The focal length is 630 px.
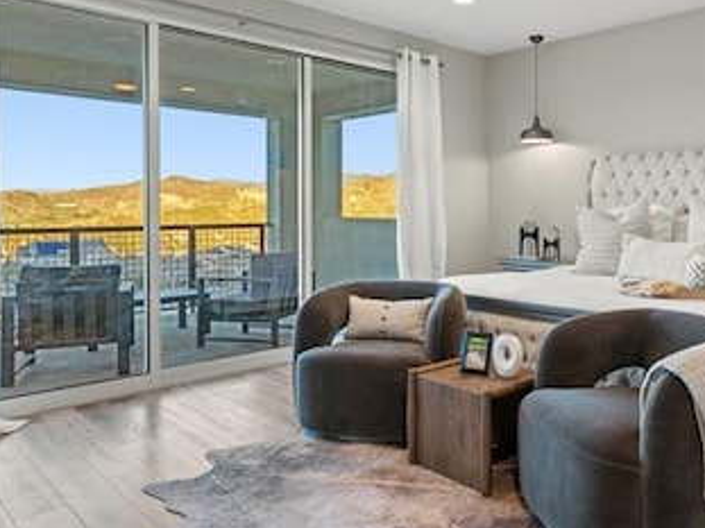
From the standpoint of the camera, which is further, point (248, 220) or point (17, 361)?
point (248, 220)

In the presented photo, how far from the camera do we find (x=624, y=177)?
506cm

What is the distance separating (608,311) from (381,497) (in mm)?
1270

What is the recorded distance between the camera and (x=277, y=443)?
11.4 feet

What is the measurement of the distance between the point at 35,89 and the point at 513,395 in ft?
11.3

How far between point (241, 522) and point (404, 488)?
2.19ft

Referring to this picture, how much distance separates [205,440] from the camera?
360cm

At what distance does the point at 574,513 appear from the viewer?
6.85 feet

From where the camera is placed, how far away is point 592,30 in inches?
209

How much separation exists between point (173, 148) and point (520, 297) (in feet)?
8.91

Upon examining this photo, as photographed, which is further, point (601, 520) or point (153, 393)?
point (153, 393)

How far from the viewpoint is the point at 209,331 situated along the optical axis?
16.4ft

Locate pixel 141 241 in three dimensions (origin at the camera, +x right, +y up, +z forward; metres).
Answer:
(-1.37, 0.18, 4.61)

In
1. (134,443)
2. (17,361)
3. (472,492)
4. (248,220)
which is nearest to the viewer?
(472,492)

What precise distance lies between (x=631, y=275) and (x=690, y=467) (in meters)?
2.13

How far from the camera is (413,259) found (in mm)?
5791

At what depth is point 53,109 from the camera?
4.29m

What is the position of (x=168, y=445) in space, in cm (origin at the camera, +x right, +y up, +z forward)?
(-90, -92, 356)

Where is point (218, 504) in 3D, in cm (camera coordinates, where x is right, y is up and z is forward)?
(-51, -97, 281)

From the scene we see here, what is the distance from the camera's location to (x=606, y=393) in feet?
7.86

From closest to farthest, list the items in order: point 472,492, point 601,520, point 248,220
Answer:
point 601,520
point 472,492
point 248,220

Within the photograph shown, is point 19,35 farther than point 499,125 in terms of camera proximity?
No

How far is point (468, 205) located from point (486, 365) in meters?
3.69
